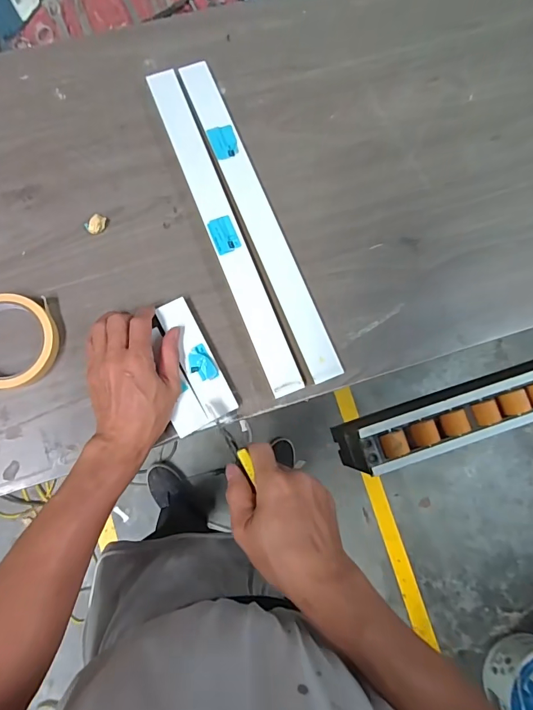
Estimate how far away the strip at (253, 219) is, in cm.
45.6
